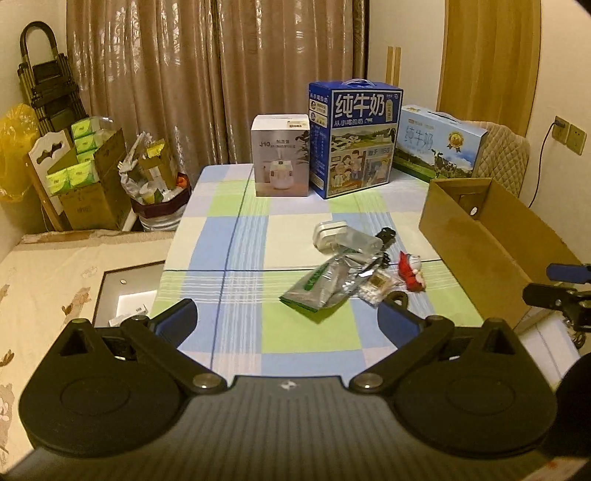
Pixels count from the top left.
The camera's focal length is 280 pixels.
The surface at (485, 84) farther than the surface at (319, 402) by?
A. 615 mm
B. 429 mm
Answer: A
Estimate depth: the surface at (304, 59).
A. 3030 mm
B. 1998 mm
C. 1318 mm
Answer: C
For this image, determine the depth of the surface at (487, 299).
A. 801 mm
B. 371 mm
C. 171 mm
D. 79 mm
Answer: B
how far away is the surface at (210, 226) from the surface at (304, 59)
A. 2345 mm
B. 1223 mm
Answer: B
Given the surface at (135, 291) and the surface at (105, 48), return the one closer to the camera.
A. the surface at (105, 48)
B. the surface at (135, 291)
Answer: B
